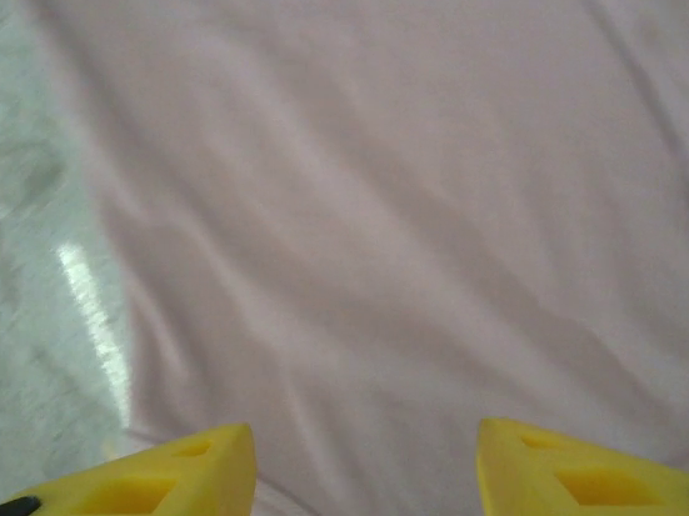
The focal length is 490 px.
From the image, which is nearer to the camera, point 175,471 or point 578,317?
point 175,471

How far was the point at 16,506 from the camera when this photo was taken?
0.211ft

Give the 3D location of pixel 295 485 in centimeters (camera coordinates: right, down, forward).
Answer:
(-1.6, 7.7, 16.4)

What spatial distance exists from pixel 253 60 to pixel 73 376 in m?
0.142

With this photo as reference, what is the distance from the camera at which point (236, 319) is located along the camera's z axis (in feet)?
0.589

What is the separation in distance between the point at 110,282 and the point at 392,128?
4.87 inches

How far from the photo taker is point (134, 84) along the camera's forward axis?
0.207m

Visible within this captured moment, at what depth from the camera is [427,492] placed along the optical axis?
0.161 meters

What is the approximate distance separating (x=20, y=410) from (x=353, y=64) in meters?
0.182

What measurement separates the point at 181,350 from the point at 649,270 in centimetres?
17.4

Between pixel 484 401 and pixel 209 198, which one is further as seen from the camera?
pixel 209 198

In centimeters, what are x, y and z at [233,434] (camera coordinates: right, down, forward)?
(-1.9, 3.0, 8.5)

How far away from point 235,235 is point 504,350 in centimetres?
10.8

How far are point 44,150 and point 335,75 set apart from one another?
0.122 metres

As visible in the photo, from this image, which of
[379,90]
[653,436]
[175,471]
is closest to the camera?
[175,471]

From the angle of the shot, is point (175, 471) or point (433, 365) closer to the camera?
point (175, 471)

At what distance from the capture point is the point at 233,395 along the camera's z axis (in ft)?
0.566

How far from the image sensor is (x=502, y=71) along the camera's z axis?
0.200 m

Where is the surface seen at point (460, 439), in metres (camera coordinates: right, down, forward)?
(0.040, 0.062, 0.165)

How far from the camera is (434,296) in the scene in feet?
0.584

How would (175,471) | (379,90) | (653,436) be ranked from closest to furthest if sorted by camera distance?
(175,471) < (653,436) < (379,90)

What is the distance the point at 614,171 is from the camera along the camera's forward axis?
0.187 m

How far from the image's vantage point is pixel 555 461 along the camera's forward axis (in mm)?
71
